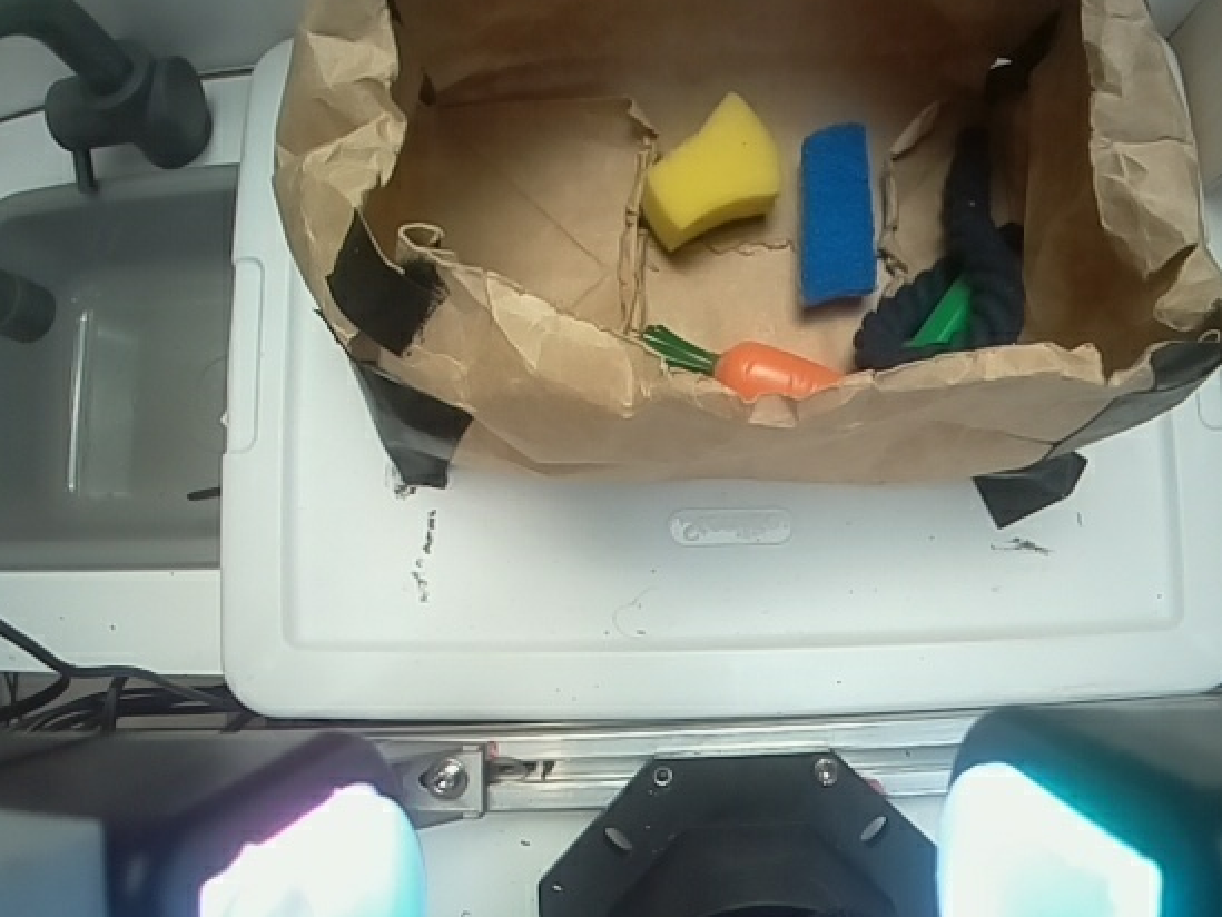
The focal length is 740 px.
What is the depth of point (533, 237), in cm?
29.9
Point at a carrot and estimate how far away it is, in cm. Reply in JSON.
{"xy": [757, 370], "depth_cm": 27.4}
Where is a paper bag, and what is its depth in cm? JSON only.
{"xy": [475, 121], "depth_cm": 30.3}
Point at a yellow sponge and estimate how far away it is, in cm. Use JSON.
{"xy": [717, 176], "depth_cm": 27.1}
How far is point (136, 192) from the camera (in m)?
0.334
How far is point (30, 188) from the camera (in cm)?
33.6
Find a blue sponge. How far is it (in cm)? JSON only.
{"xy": [835, 196], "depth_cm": 27.8}
